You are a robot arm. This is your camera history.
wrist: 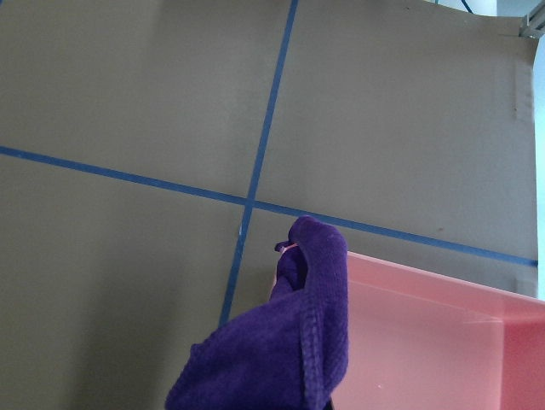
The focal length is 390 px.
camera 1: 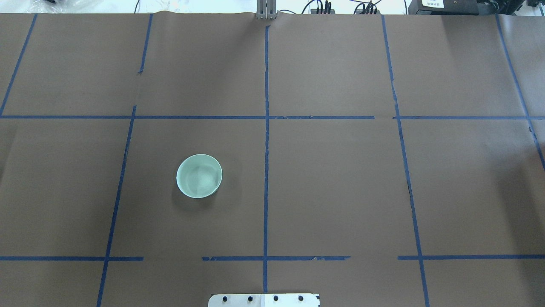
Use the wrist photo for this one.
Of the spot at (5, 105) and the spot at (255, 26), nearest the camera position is the spot at (5, 105).
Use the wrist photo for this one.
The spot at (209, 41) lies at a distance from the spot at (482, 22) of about 44.5 centimeters.
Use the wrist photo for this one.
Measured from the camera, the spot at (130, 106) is 52.3 centimeters away.
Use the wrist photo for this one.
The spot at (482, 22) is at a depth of 64.2 centimeters.
